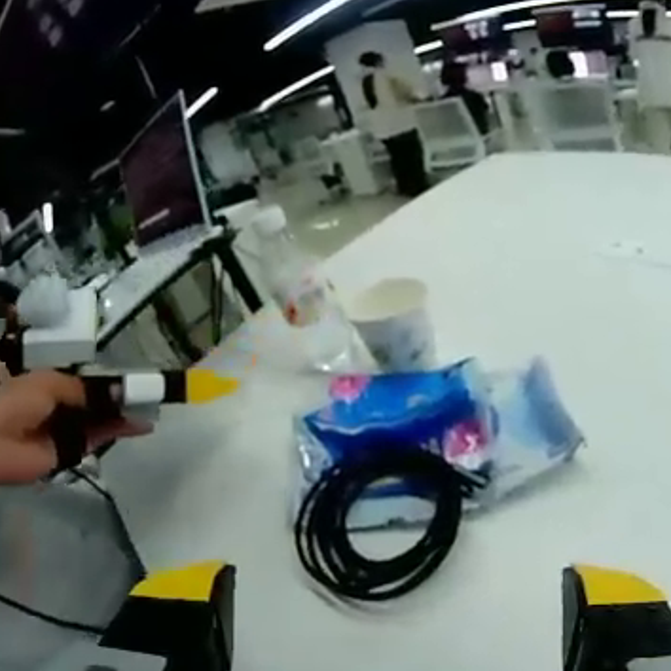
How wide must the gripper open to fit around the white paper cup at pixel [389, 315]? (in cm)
5.8 cm
